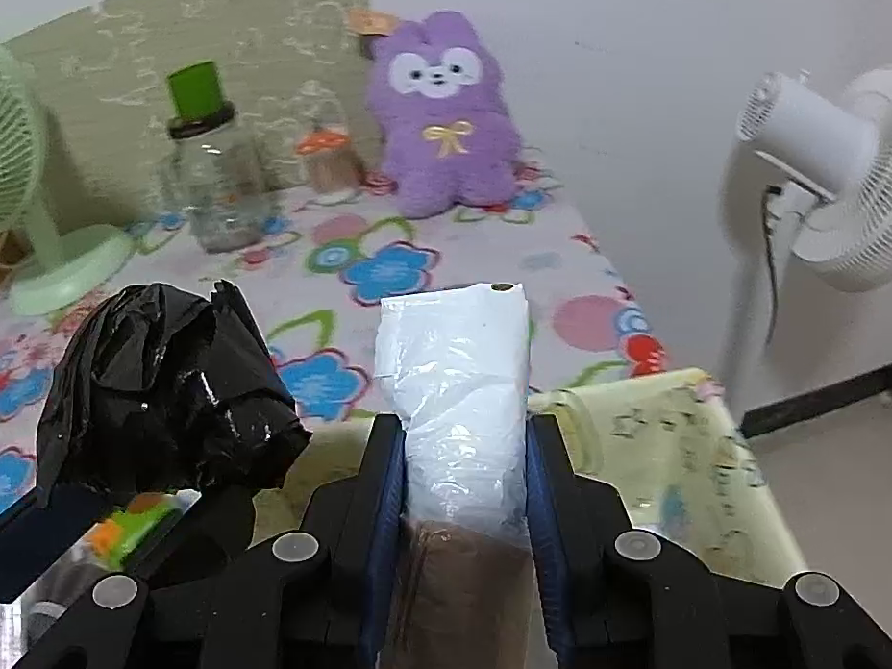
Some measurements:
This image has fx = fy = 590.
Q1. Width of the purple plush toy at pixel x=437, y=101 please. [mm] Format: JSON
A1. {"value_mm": 123}

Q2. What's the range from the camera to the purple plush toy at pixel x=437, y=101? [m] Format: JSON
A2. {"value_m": 0.55}

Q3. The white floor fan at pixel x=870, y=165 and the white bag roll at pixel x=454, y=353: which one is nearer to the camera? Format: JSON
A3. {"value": "white bag roll"}

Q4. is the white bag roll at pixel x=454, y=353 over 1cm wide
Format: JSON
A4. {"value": true}

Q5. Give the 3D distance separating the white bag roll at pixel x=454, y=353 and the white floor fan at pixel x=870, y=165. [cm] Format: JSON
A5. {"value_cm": 64}

